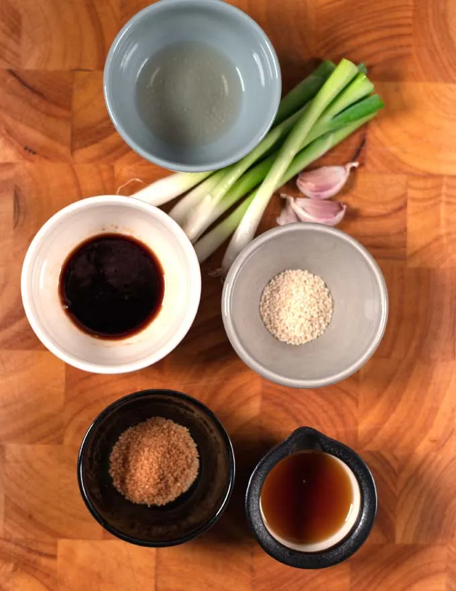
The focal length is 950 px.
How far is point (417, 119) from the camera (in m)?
0.513
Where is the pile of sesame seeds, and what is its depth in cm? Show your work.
Location: (296, 306)
Edges: (292, 268), (300, 344)
Span in the image = √((300 - 292)² + (344 - 268)²) = 76 px
True span ≈ 3.9 cm
Depth = focal length × true span / span in the image = 950 × 3.9 / 76 = 48.8 cm
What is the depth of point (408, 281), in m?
0.514
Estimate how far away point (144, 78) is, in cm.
49.9
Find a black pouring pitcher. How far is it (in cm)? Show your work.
Location: (358, 526)
Edges: (308, 427), (315, 567)
Span in the image = √((315 - 308)² + (567 - 427)²) = 140 px
True span ≈ 6.8 cm
Depth = focal length × true span / span in the image = 950 × 6.8 / 140 = 46.1 cm
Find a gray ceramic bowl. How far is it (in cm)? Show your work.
Location: (344, 290)
Edges: (229, 273), (381, 336)
Span in the image = √((381 - 229)² + (336 - 273)²) = 165 px
True span ≈ 8.5 cm
Depth = focal length × true span / span in the image = 950 × 8.5 / 165 = 48.9 cm
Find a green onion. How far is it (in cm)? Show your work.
Location: (286, 158)
Edges: (222, 264), (347, 61)
Span in the image = √((347 - 222)² + (264 - 61)²) = 238 px
True span ≈ 12.4 cm
Depth = focal length × true span / span in the image = 950 × 12.4 / 238 = 49.5 cm
